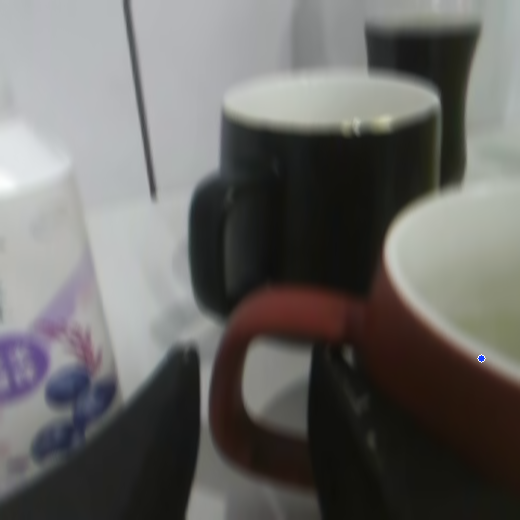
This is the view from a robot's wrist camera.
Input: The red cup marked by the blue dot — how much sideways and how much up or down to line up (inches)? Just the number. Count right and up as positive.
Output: [+1.3, +1.2]
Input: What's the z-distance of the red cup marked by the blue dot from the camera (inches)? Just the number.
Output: 3.2
